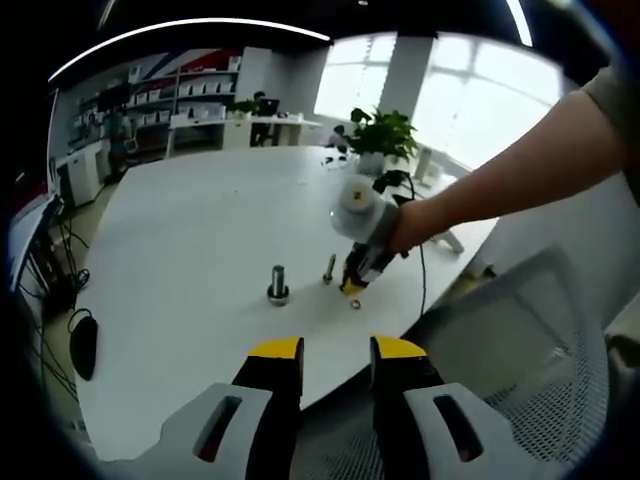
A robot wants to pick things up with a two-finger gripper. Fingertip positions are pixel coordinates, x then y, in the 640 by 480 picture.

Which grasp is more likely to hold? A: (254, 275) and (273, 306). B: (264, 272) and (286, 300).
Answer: B

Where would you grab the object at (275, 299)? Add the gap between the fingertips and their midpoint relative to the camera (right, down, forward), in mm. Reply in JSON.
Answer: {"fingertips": [[261, 280], [295, 284]], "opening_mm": 52, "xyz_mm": [-84, 59, 312]}

